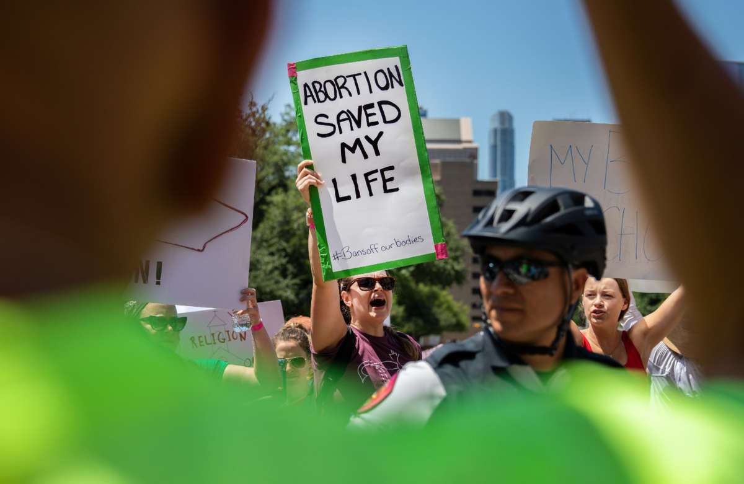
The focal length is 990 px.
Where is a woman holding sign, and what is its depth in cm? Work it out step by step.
Pixel: (353, 334)
Endpoints: (309, 160), (367, 396)
Size in pixels = √((367 - 309)² + (396 - 160)²) = 243 px
Actual size ≈ 82.3 cm
Depth = focal length · actual size / size in pixels = 990 · 82.3 / 243 = 335.3 cm
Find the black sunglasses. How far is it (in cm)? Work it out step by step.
Pixel: (516, 268)
Endpoints: (480, 268), (562, 264)
Size in pixels = √((562 - 480)² + (268 - 264)²) = 82 px
Actual size ≈ 14.0 cm
Depth = focal length · actual size / size in pixels = 990 · 14.0 / 82 = 169.0 cm
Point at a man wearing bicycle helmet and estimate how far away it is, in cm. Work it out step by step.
Pixel: (513, 307)
Endpoints: (419, 423), (593, 200)
Size in pixels = √((593 - 419)² + (423 - 200)²) = 283 px
Actual size ≈ 47.8 cm
Depth = focal length · actual size / size in pixels = 990 · 47.8 / 283 = 167.2 cm
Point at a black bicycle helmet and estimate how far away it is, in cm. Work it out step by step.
Pixel: (544, 233)
Endpoints: (523, 186), (568, 328)
Size in pixels = √((568 - 523)² + (328 - 186)²) = 149 px
Actual size ≈ 26.4 cm
Depth = focal length · actual size / size in pixels = 990 · 26.4 / 149 = 175.4 cm
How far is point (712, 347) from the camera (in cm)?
116.0
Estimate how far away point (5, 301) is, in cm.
108.6
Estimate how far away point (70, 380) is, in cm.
108.6
